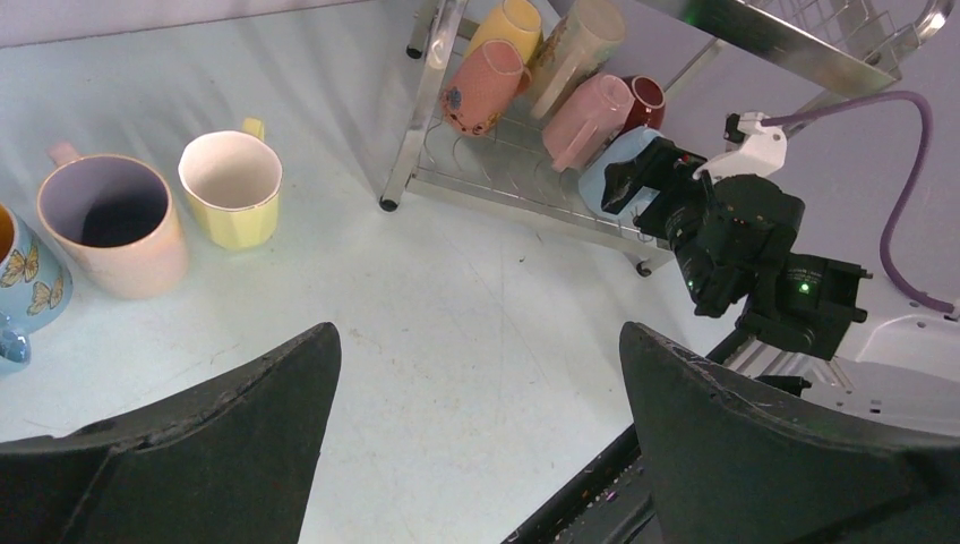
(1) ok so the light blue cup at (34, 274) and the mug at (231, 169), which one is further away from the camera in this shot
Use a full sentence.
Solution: Comparing the light blue cup at (34, 274) with the mug at (231, 169), the object at greater depth is the mug.
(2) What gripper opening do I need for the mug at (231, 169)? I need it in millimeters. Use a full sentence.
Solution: The true width of the mug at (231, 169) is 80mm.
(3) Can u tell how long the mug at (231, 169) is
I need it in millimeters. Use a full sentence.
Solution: The maximum extent of the mug at (231, 169) is roughly 113mm.
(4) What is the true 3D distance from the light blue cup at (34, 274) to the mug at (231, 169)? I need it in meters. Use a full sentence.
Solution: The vector from the light blue cup at (34, 274) to the mug at (231, 169) has a length of 0.17m.
